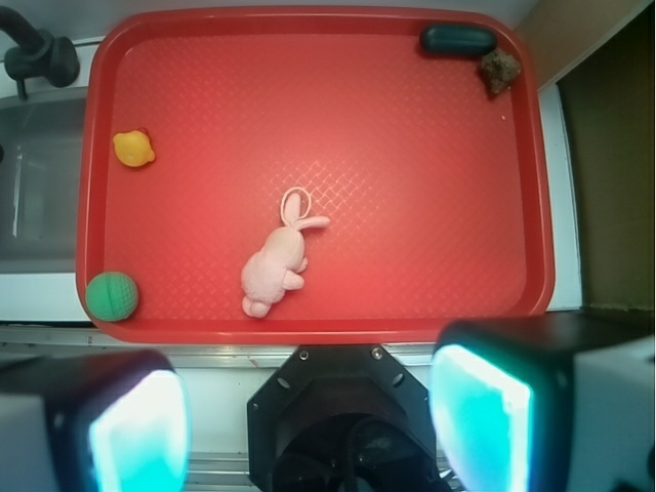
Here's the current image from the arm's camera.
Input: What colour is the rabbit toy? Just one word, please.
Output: Pink
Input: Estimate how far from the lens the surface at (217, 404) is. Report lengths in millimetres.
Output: 298mm
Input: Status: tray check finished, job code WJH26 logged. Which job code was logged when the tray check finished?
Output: The job code logged was WJH26.
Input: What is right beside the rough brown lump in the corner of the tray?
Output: a dark, rounded cylinder-shaped object
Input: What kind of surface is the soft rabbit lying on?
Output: a red textured tray
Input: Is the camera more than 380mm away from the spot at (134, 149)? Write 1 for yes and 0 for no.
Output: 0
